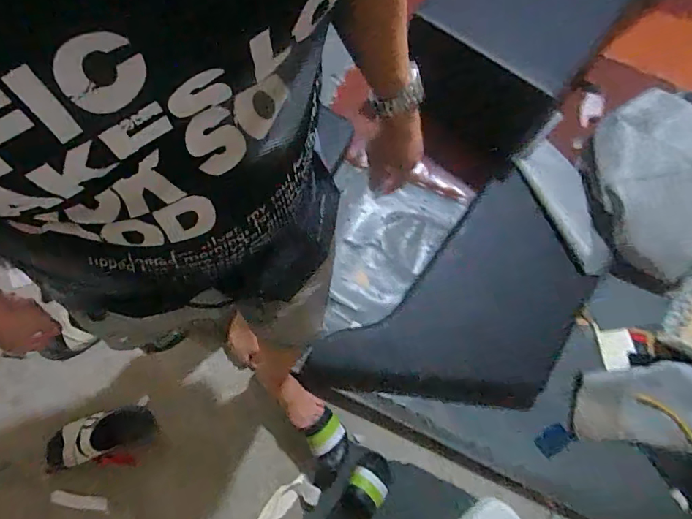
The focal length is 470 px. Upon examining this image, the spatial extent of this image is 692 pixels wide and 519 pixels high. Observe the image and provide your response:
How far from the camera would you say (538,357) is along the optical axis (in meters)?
1.29

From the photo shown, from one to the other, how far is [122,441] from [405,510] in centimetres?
70.1

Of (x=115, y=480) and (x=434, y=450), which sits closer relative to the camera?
(x=115, y=480)

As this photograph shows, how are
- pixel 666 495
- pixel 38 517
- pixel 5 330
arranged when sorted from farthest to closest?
1. pixel 666 495
2. pixel 38 517
3. pixel 5 330

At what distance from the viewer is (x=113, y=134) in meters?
0.23

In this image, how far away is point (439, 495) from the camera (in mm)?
1174

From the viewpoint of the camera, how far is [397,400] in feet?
3.88

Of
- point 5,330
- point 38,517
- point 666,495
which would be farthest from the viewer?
point 666,495

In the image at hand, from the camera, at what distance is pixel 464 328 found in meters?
1.29

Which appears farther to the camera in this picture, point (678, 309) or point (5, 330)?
point (678, 309)

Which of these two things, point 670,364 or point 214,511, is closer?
point 214,511

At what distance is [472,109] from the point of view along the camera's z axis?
138.9cm

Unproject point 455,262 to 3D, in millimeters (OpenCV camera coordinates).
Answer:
(281, 9, 1314)

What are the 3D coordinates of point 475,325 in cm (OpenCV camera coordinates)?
(32.9, 17.7, 129.2)

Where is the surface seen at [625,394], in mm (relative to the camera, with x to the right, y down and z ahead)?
(680, 339, 1269)

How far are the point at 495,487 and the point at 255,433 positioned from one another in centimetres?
60.1

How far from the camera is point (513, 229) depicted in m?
1.32

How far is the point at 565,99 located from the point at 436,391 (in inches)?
39.34

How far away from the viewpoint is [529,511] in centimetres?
118.2

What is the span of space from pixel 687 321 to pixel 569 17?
0.79m

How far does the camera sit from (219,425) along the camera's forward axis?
1162 millimetres

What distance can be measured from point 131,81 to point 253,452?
1114 mm

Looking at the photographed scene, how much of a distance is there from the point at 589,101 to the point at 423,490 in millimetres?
1167
